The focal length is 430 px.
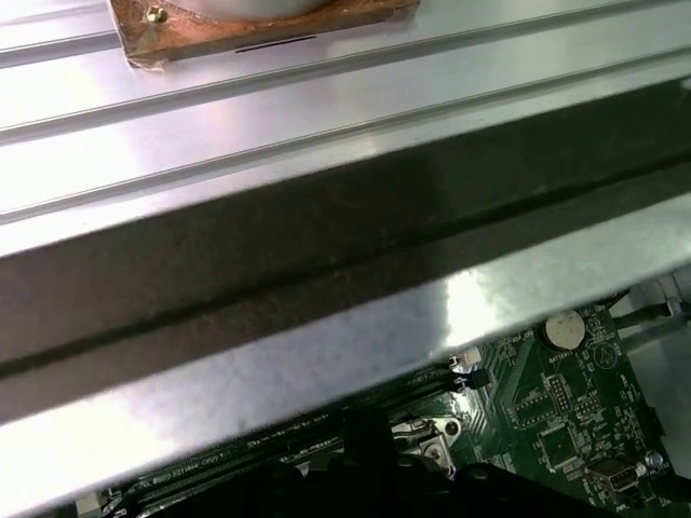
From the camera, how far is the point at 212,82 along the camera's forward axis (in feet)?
0.711

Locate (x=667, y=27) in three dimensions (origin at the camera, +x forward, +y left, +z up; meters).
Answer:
(0.272, -0.208, 0.151)

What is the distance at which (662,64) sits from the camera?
26.9cm

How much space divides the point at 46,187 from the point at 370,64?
173 mm

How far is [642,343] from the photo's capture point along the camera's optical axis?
0.223 m

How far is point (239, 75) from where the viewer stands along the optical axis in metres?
0.220

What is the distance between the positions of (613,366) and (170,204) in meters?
0.225

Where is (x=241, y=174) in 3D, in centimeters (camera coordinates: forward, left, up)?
(21.3, 5.1, 4.4)

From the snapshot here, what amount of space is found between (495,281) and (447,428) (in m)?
0.164

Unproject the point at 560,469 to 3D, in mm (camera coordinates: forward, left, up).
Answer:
(189, -97, -92)

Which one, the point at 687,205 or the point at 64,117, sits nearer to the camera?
the point at 687,205

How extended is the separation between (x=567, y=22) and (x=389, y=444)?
0.272 m

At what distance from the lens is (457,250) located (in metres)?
0.038

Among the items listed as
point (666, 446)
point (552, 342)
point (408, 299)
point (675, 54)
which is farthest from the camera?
point (675, 54)

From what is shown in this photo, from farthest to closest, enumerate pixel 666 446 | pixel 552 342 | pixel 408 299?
pixel 666 446 > pixel 552 342 > pixel 408 299

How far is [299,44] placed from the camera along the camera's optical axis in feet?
0.748

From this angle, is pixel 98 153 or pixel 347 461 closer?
pixel 347 461

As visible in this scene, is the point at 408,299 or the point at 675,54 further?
the point at 675,54

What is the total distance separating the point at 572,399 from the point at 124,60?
0.270 m

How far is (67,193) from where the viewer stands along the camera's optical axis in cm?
19.6

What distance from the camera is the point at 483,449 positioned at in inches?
7.29

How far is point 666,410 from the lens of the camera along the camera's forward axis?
0.218m

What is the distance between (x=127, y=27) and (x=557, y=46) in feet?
0.787
